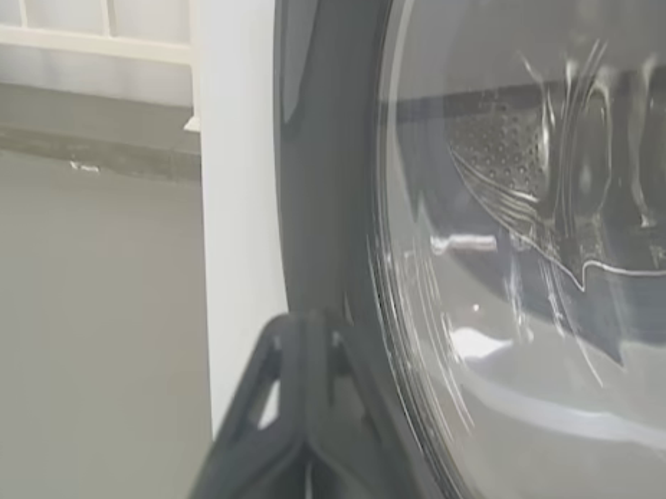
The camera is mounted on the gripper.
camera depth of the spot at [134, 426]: 76.8 cm.
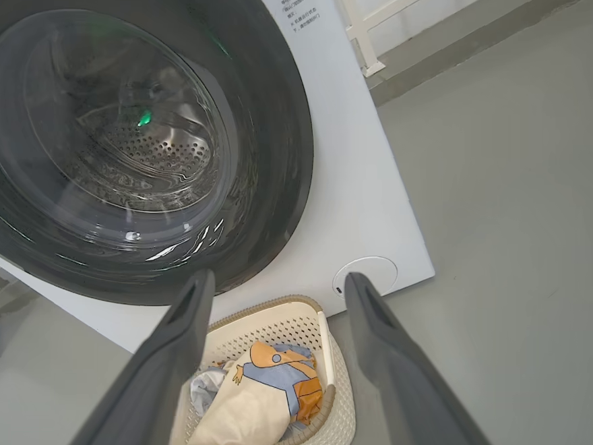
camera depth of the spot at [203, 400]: 50.0 cm.
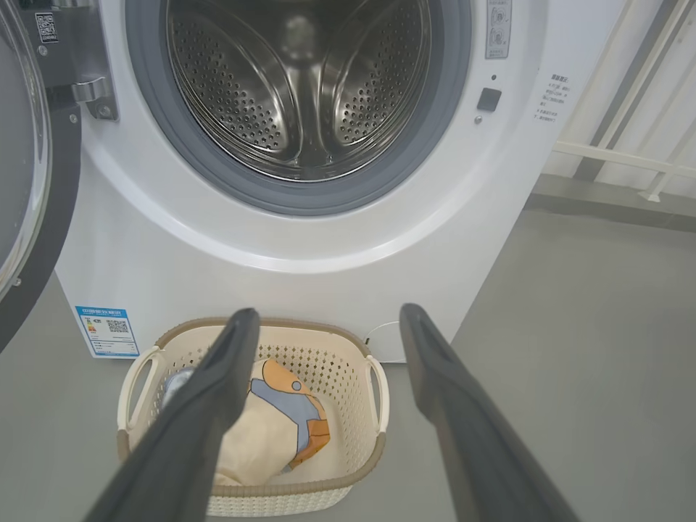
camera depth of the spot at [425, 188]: 43.0 cm.
